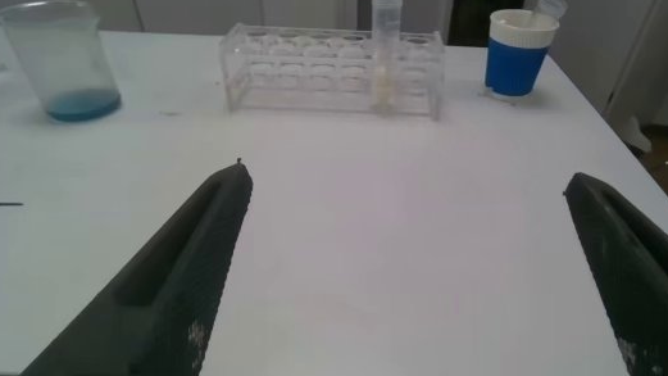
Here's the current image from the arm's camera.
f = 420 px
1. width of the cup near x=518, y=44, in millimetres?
62 mm
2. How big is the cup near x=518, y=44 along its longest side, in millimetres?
104 mm
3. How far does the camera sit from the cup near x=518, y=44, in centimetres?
46.4 cm
